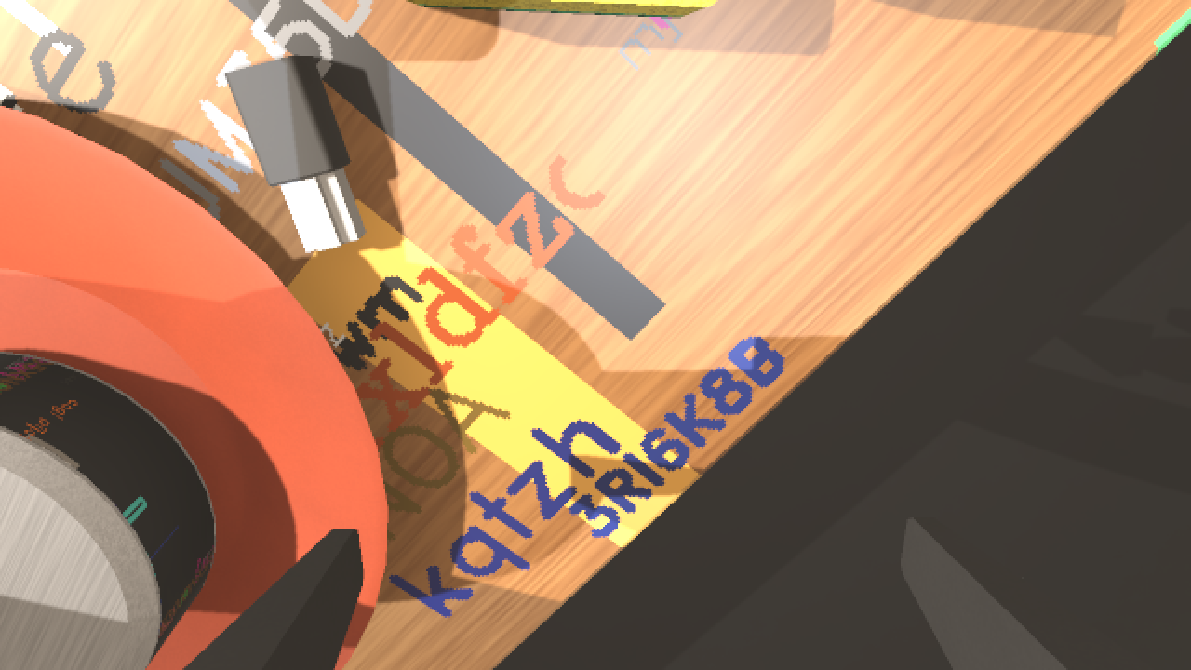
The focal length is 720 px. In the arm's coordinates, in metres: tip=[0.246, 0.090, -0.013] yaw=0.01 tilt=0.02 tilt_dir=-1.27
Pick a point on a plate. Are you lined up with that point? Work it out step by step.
Plate: pixel (190, 361)
Where the gripper would land: (618, 424)
Gap right in the image ≈ -0.101 m
Gap up in the image ≈ 0.021 m
Image right, in the arm's axes = (cos(yaw), sin(yaw)) = (cos(0.01), sin(0.01)) = (1.000, 0.010)
Image up, in the arm's axes = (-sin(yaw), cos(yaw)) = (-0.010, 1.000)
Move = gap right × image right + gap up × image up = -0.101 × (1.000, 0.010) + 0.021 × (-0.010, 1.000) = (-0.101, 0.020) m
Target = tip + move = (0.246, 0.090) + (-0.101, 0.020) = (0.145, 0.110) m
Length of the move = √((-0.101)² + 0.020²) = 0.103 m
Lined up (within 0.02 m)? 0.103 ≥ 0.02, so no
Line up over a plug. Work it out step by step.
Plug: pixel (300, 147)
Where the gripper would land: (618, 424)
Gap right in the image ≈ -0.065 m
Gap up in the image ≈ 0.070 m
Image right, in the arm's axes = (cos(yaw), sin(yaw)) = (cos(0.01), sin(0.01)) = (1.000, 0.010)
Image up, in the arm's axes = (-sin(yaw), cos(yaw)) = (-0.010, 1.000)
Move = gap right × image right + gap up × image up = -0.065 × (1.000, 0.010) + 0.070 × (-0.010, 1.000) = (-0.066, 0.069) m
Target = tip + move = (0.246, 0.090) + (-0.066, 0.069) = (0.180, 0.159) m
Length of the move = √((-0.066)² + 0.069²) = 0.095 m
Lined up before the move (within 0.02 m)? 0.095 ≥ 0.02, so no
